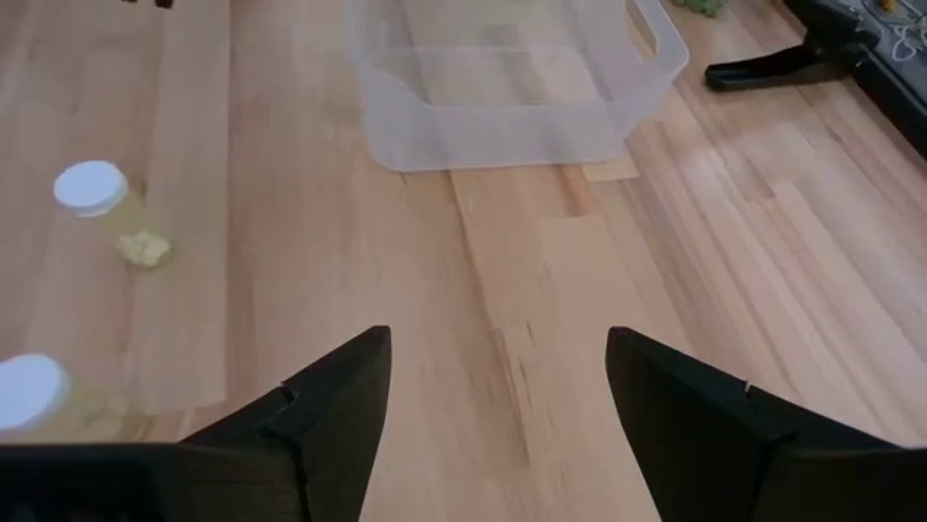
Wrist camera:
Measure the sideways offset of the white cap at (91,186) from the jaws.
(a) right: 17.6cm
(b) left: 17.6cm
(b)
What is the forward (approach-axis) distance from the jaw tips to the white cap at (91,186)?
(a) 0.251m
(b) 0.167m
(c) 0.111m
(c)
